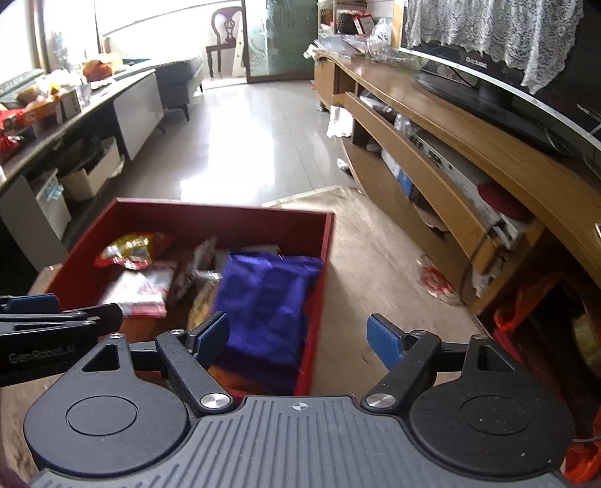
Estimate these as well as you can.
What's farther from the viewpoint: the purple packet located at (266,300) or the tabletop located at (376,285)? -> The tabletop.
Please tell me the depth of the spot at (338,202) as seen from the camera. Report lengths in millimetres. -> 380 millimetres.
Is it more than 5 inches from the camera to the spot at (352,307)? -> Yep.
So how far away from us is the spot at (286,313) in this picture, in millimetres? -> 190 millimetres.
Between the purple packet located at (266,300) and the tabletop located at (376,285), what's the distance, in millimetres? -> 137 millimetres.
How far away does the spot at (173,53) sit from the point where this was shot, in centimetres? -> 246.7 centimetres.
